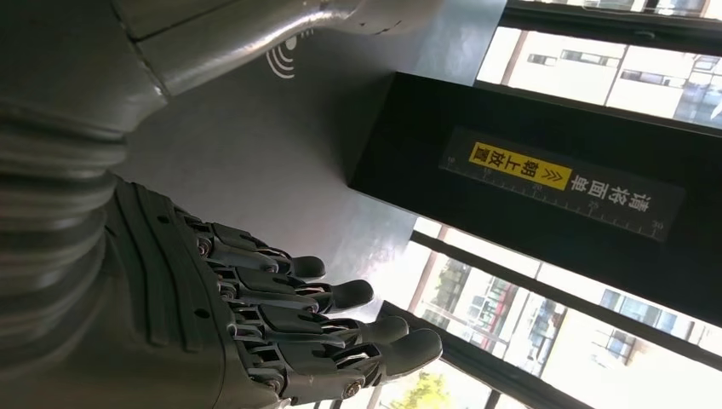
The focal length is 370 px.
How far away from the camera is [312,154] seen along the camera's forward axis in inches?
14.44

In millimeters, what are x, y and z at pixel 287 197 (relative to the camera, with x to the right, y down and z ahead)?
(-72, -11, 359)

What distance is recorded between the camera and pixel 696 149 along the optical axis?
31.7 cm

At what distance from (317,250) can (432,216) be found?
5.88 inches

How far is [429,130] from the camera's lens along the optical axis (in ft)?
1.370

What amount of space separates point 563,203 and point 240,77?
0.308 m

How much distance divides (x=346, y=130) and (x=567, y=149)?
0.225 m

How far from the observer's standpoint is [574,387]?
2.359 m

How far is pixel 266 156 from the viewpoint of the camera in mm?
314

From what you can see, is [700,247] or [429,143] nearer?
[700,247]

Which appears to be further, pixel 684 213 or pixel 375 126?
pixel 375 126

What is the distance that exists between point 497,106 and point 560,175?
9.8 cm

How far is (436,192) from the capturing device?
0.403 metres

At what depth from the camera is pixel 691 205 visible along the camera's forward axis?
31.0cm

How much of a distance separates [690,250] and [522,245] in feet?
0.426

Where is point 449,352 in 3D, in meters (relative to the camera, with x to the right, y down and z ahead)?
(0.627, 1.013, 2.580)

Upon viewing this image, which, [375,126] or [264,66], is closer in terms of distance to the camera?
[264,66]

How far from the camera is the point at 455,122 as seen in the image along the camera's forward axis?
1.338 ft

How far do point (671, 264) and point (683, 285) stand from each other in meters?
0.018

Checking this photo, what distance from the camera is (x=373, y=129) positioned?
0.446 meters

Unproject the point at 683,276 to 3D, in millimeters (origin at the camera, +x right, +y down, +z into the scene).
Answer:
(270, 57, 304)
